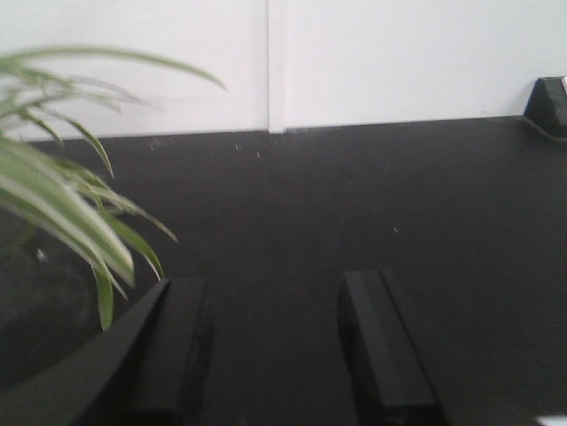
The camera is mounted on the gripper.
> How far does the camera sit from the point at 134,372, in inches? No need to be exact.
That's 3 inches.
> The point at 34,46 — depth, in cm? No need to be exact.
Approximately 62 centimetres.
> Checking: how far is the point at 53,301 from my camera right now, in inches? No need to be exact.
It's about 17 inches away.
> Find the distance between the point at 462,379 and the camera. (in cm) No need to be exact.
I'd estimate 7 centimetres.
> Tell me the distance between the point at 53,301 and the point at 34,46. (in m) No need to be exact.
0.39 metres or so.
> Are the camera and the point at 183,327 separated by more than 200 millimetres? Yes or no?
No
